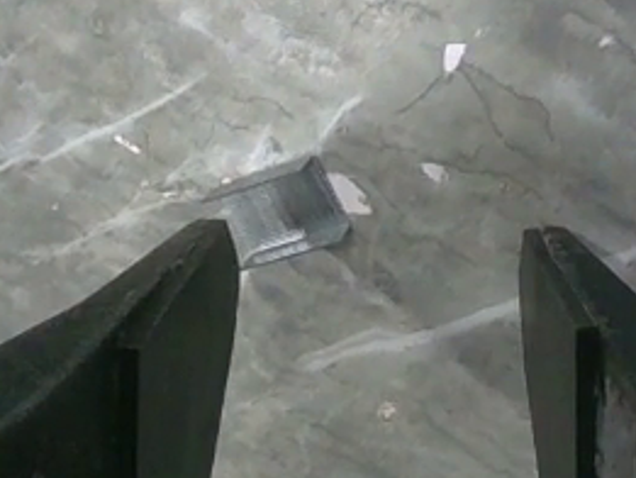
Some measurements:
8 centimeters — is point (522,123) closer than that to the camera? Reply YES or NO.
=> NO
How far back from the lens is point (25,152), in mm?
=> I'd estimate 179 millimeters.
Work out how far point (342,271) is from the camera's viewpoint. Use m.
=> Roughly 0.166 meters.
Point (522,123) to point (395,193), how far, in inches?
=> Roughly 0.9 inches in a straight line.
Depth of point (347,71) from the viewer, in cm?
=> Somewhere near 15.0 centimeters.
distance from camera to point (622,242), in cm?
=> Its depth is about 14.6 centimeters.
